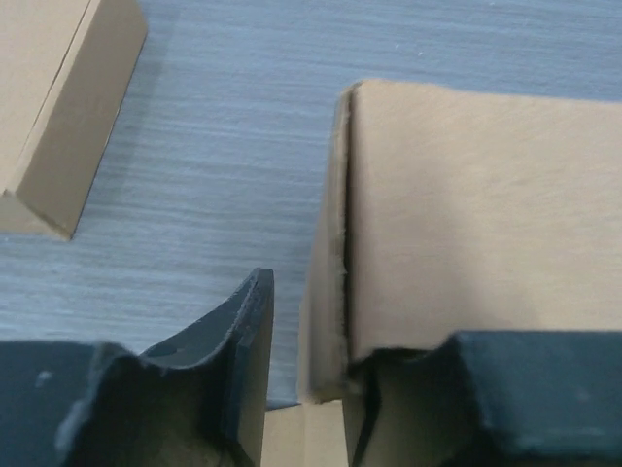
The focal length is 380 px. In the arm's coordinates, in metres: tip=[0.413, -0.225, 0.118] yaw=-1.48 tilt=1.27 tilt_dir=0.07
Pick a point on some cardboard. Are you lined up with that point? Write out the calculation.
Cardboard: at (68, 51)
Going straight down, the gripper lands at: (293, 324)
Error right in the picture ≈ -0.138 m
Error up in the picture ≈ 0.148 m
Picture right, in the arm's axes = (cos(yaw), sin(yaw)) = (cos(-1.48), sin(-1.48)) = (0.091, -0.996)
Picture up, in the arm's axes = (-sin(yaw), cos(yaw)) = (0.996, 0.091)
Move = error right × picture right + error up × picture up = -0.138 × (0.091, -0.996) + 0.148 × (0.996, 0.091) = (0.135, 0.151) m
Target = tip + move = (0.413, -0.225) + (0.135, 0.151) = (0.548, -0.074) m
Distance to move = √(0.135² + 0.151²) = 0.203 m
Lined up (within 0.02 m)? 0.203 ≥ 0.02, so no
